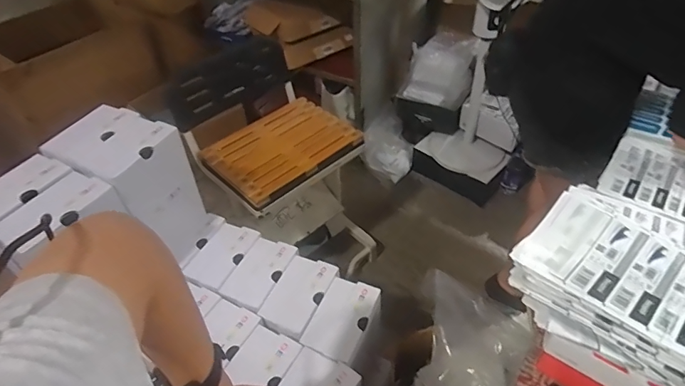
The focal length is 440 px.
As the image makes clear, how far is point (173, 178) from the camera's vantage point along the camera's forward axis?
34.92 inches

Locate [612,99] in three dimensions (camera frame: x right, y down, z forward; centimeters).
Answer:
(53.9, -18.7, 87.8)

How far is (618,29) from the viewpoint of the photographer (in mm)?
844

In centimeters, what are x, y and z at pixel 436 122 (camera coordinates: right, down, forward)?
(36.9, -27.9, 173.1)

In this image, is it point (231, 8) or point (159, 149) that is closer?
point (159, 149)

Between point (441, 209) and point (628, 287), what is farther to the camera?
point (441, 209)

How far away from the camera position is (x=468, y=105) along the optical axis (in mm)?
1657

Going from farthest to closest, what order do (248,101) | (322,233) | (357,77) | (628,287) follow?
(248,101), (357,77), (322,233), (628,287)

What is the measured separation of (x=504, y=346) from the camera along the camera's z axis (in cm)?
76.9

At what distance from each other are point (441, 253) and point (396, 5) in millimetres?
904

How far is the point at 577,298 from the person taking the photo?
490mm

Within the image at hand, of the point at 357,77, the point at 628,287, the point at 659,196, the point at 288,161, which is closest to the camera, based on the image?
the point at 628,287

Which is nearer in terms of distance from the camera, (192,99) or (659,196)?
(659,196)

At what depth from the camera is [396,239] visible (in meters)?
1.683

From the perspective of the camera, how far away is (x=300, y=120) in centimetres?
130.5

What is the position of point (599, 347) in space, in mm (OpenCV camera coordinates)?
(274, 164, 468)

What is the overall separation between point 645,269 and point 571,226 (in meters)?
0.091

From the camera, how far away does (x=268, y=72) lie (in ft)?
4.174

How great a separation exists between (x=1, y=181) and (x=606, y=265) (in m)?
0.971

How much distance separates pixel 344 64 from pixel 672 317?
1.420m

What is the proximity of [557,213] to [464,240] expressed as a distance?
3.585ft

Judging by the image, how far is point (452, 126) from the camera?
1721 mm

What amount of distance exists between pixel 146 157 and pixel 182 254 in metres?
0.254
